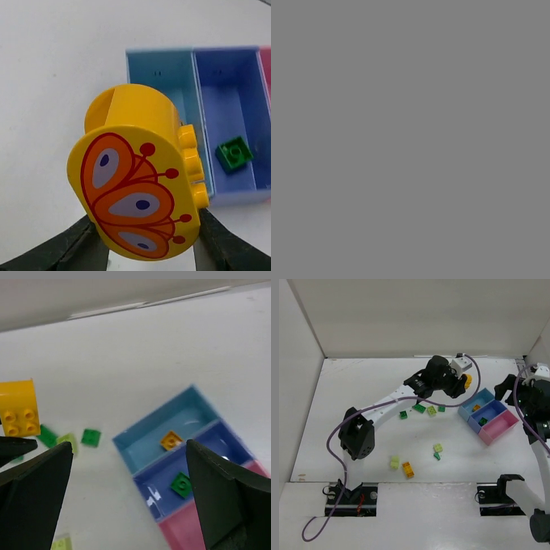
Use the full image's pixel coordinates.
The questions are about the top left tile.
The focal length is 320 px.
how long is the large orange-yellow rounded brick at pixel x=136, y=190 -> 67 mm
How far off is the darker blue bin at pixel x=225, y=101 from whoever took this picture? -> 411 mm
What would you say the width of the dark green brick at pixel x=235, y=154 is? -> 37 mm
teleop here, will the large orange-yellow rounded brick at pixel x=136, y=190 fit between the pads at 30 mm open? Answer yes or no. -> No
